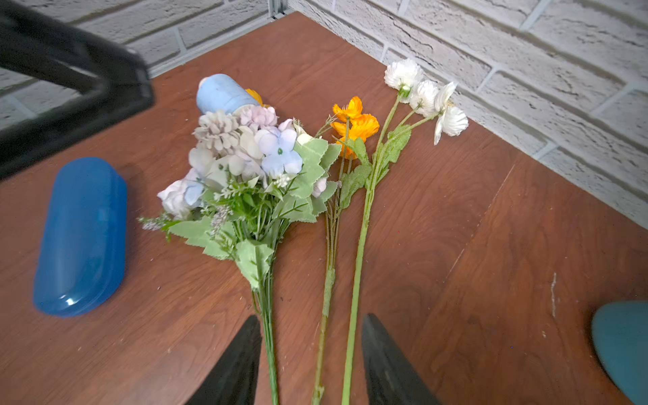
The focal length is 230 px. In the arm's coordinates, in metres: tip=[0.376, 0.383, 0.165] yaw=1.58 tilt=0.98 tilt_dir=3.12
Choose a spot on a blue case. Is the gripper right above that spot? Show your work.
Blue case: at (79, 273)
Going straight down, the gripper lands at: (301, 331)
Gap right in the picture: about -0.204 m
Gap up in the picture: about 0.045 m
Picture right, in the arm's axes = (cos(yaw), sin(yaw)) = (cos(1.58), sin(1.58)) = (-0.009, 1.000)
Picture up, in the arm's axes = (-sin(yaw), cos(yaw)) = (-1.000, -0.009)
Move = gap right * picture right + gap up * picture up = -0.204 * (-0.009, 1.000) + 0.045 * (-1.000, -0.009) = (-0.043, -0.204) m
New position = tip + move = (0.376, 0.383) + (-0.043, -0.204) = (0.333, 0.179) m
Length of the move = sqrt((-0.043)^2 + (-0.204)^2) = 0.208 m
Lined up (within 0.02 m)? 0.208 >= 0.02, so no
